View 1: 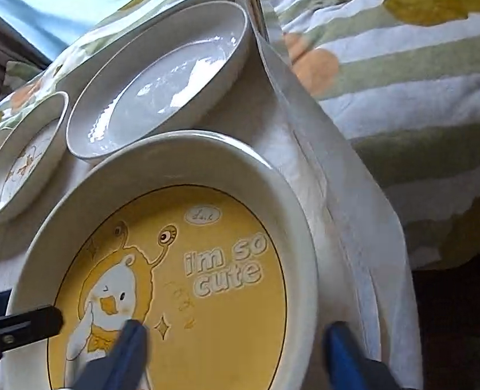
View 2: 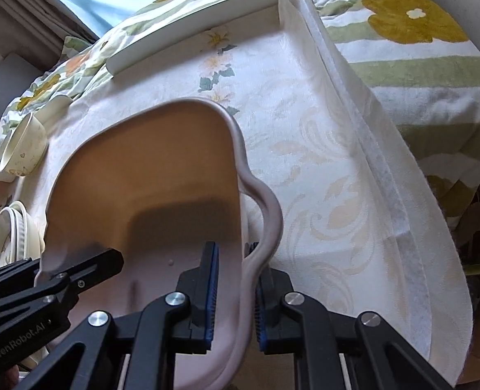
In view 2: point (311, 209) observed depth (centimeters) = 13.9
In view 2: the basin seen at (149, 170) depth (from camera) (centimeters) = 16.1
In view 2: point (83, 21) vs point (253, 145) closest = point (253, 145)
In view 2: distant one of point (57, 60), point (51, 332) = point (57, 60)
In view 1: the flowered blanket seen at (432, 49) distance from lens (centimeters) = 42.3
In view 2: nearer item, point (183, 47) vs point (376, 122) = point (376, 122)
